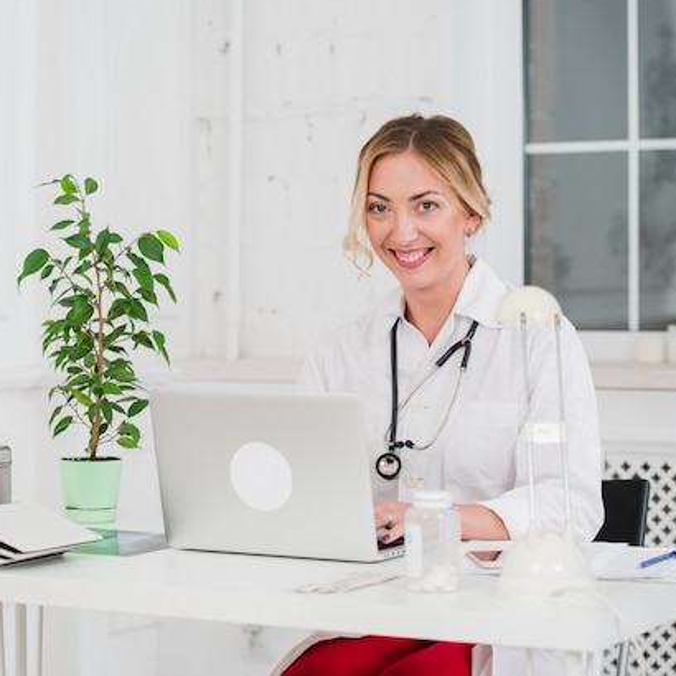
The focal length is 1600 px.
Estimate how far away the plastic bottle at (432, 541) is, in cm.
197.3
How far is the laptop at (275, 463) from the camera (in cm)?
218.8
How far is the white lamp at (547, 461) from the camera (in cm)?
189.6
